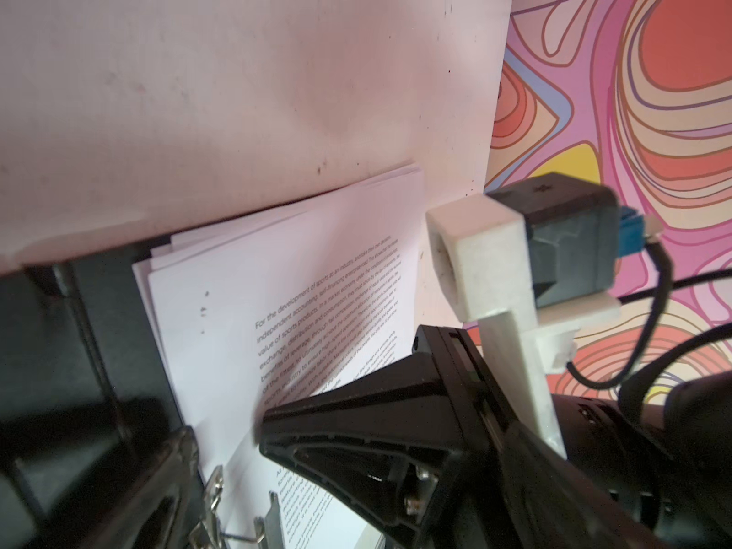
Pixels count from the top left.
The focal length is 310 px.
aim check on the metal clip, tolerance 4 centimeters
Return a boolean.

false

What's the camera depth reading for the metal clip?

12.5 centimeters

